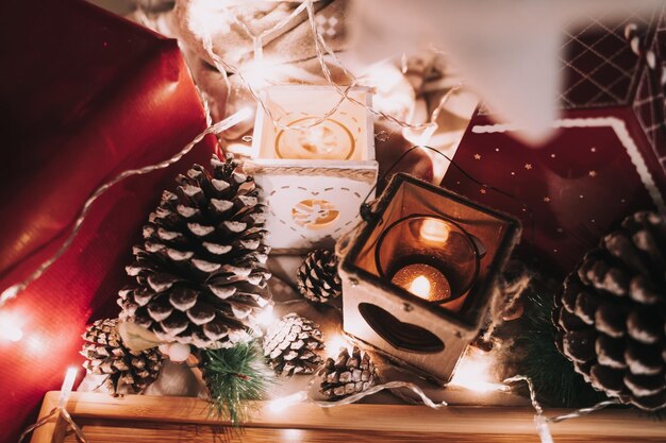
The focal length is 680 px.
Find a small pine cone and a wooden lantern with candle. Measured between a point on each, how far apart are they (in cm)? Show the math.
Small pine cone: pixel (201, 261), depth ≈ 34.2 cm
Wooden lantern with candle: pixel (423, 275), depth ≈ 39.5 cm
Offset in the image plane ≈ 12.0 cm
Depth offset = 39.5 − 34.2 = 5.3 cm
Straight-line distance = √(offset in the image plane² + depth offset²) = √(12.0² + 5.3²) = 13.1 cm
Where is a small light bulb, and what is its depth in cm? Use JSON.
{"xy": [67, 386], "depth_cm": 37.3}
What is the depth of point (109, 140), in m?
0.34
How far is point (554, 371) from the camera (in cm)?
38.5
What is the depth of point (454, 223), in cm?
38.4
